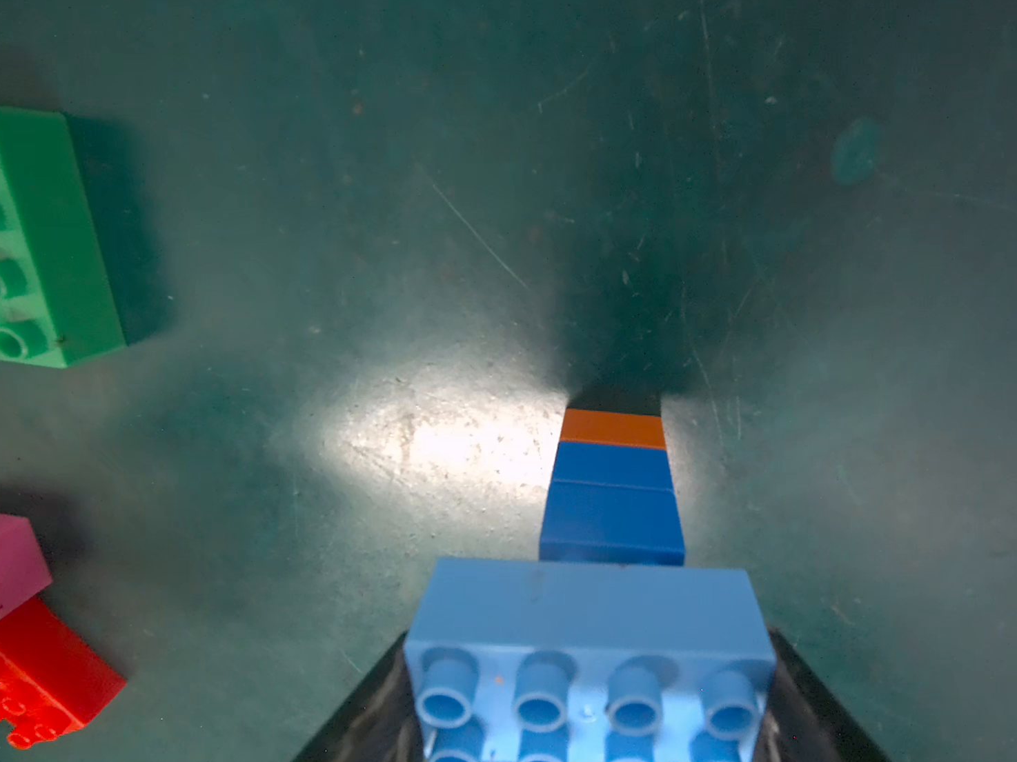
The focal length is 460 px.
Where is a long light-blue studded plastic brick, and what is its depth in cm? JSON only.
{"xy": [576, 666], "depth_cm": 7.8}
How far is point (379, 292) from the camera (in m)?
0.145
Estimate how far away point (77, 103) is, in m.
0.132
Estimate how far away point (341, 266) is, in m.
0.143
